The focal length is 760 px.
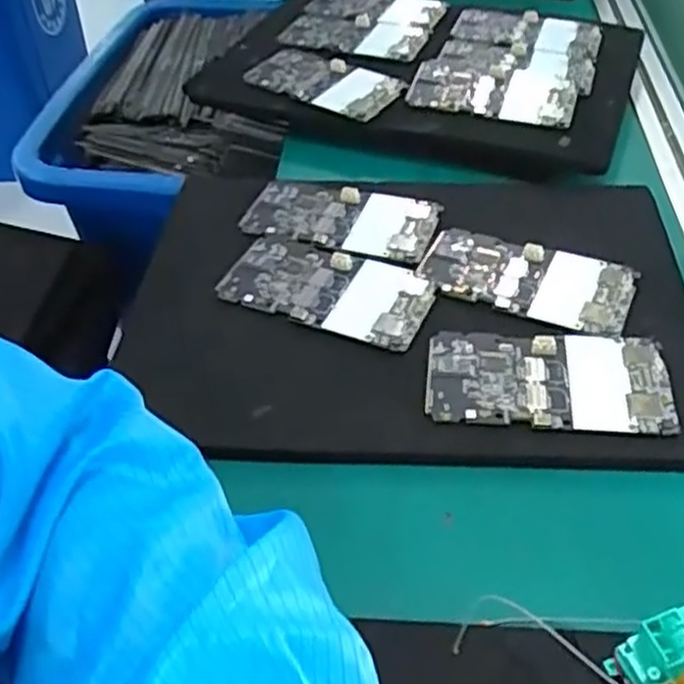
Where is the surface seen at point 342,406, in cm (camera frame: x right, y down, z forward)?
(0.1, 3.5, 41.9)

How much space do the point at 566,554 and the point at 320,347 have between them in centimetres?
17.8

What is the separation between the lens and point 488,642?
329 millimetres

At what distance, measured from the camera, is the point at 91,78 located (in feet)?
2.816

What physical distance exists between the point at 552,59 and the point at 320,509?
458 millimetres

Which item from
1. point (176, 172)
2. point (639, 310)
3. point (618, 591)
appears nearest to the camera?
point (618, 591)

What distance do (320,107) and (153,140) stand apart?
268 mm

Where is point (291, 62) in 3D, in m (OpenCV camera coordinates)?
(-0.044, -0.244, 0.660)

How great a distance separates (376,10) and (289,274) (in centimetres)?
36.3

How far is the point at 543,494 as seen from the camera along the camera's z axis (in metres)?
0.390

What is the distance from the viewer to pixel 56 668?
281mm

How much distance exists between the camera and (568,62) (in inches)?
25.40

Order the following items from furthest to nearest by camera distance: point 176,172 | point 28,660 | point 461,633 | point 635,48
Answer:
point 176,172 → point 635,48 → point 461,633 → point 28,660

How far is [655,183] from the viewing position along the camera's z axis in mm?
568

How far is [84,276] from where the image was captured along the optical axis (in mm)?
823

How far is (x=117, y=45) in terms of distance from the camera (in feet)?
2.911

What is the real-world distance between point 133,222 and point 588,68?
0.463 m

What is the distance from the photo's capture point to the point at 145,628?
0.263 m

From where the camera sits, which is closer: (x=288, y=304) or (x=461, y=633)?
(x=461, y=633)

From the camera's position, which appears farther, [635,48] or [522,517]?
[635,48]

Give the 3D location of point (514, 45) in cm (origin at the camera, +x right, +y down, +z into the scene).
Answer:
(15.0, -25.8, 65.0)

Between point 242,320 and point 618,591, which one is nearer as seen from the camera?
point 618,591

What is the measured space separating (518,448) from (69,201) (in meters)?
0.556
